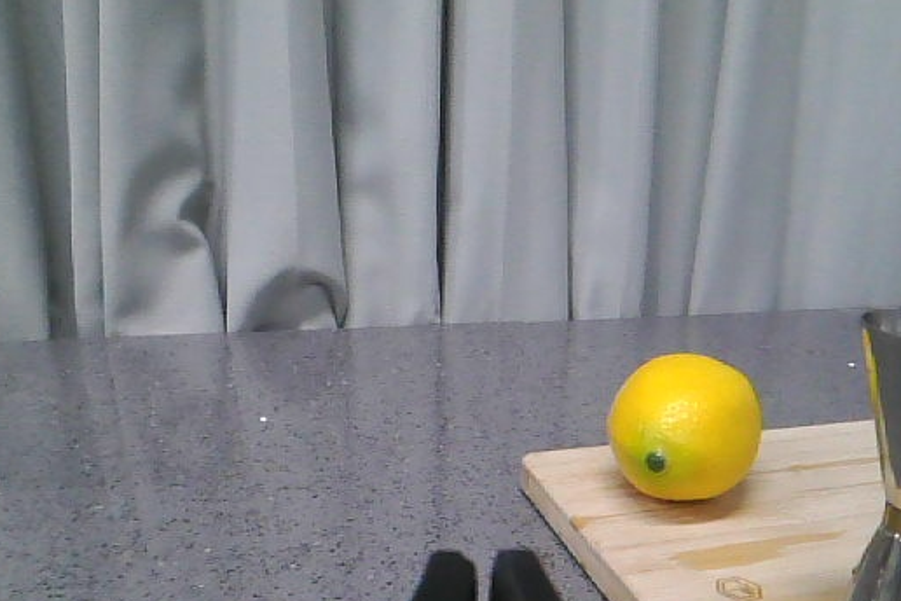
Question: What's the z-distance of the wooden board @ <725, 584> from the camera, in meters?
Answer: about 0.325 m

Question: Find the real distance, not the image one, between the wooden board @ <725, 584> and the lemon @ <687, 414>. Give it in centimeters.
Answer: about 7.0 cm

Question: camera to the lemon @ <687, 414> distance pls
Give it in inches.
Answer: about 14.1 in

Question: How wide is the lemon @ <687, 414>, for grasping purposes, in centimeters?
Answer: about 6.5 cm

